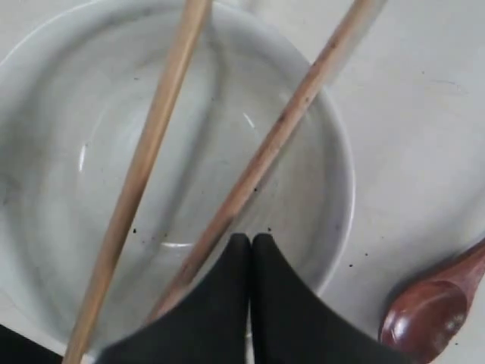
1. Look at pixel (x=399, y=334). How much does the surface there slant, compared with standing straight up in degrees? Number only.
67
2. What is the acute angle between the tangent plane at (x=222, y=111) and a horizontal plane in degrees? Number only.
6
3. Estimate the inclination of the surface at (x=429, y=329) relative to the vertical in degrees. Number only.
79
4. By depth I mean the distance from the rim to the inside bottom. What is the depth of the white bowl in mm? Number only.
48
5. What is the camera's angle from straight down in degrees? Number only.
13
